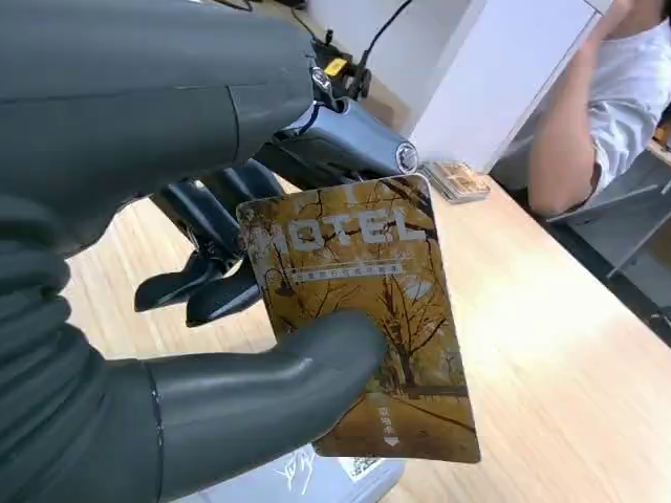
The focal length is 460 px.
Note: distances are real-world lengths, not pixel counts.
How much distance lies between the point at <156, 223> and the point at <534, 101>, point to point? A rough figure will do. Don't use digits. fifty centimetres
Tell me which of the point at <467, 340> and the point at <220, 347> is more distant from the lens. the point at <467, 340>
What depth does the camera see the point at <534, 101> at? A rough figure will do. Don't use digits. fifty-eight centimetres
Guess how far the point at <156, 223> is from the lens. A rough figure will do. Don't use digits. thirty centimetres
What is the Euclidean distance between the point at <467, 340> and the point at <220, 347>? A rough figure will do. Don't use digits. nineteen centimetres
